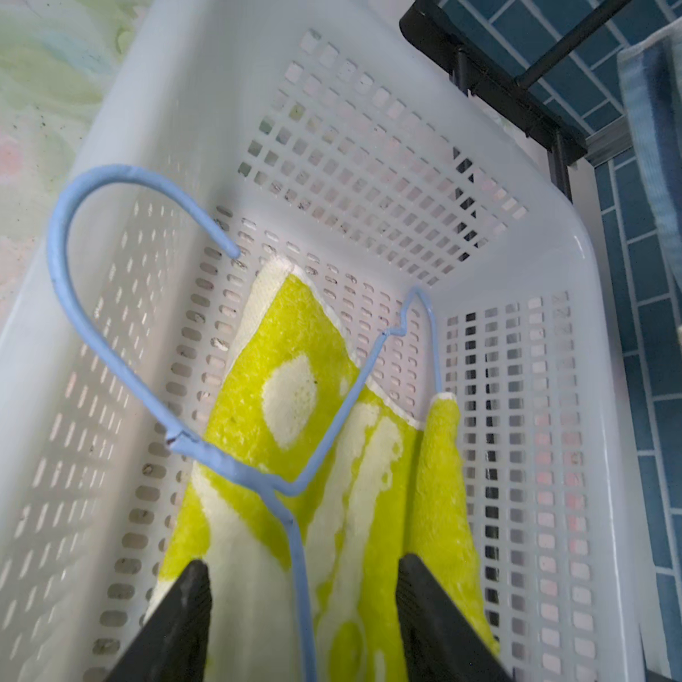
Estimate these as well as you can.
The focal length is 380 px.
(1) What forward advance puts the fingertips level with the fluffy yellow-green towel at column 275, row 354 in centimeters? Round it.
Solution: 10
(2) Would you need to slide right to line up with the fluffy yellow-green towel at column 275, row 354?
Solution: No
